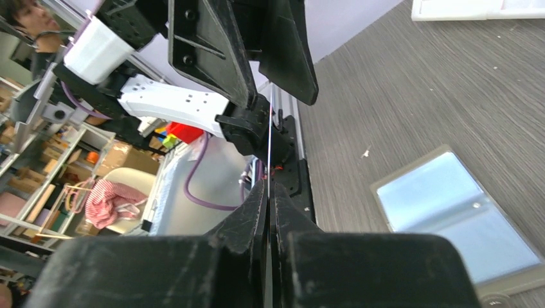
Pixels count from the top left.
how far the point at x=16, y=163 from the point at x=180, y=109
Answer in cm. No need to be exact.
About 380 cm, straight-line.

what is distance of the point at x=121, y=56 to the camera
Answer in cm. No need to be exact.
Roughly 36 cm from the viewpoint.

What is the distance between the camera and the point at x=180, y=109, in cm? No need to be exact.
45 cm from the camera.

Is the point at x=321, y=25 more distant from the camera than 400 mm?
yes

